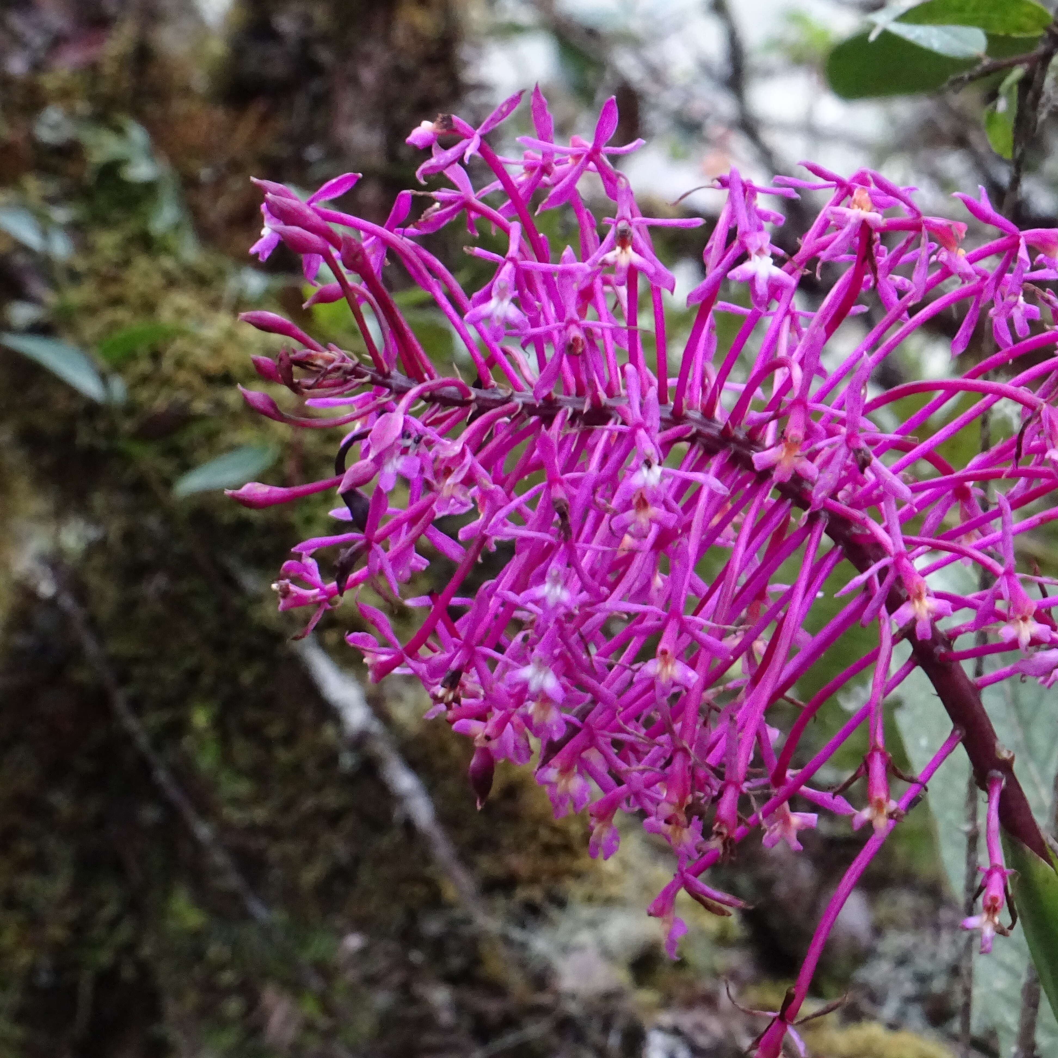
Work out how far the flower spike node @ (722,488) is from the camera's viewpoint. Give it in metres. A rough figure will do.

about 0.20m

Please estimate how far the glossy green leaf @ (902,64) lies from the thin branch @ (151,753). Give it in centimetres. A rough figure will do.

about 26cm

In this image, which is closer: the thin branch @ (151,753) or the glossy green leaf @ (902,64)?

the glossy green leaf

